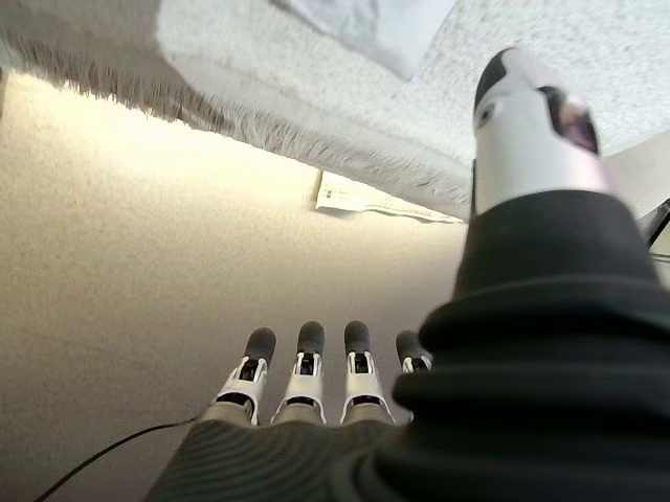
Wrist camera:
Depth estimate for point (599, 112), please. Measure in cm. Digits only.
29.8
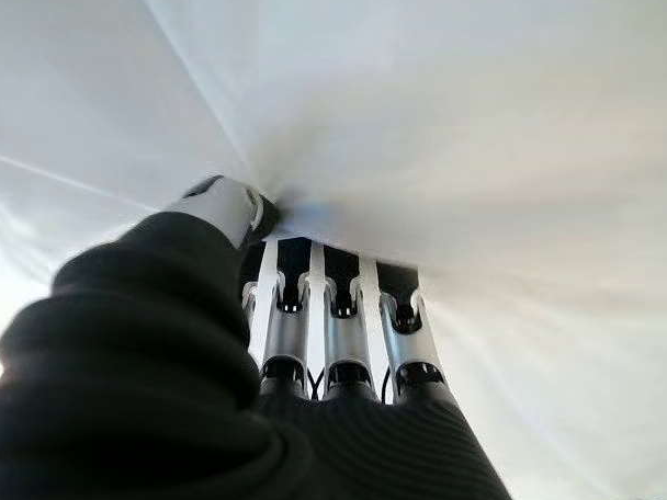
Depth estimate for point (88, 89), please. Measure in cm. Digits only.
11.5
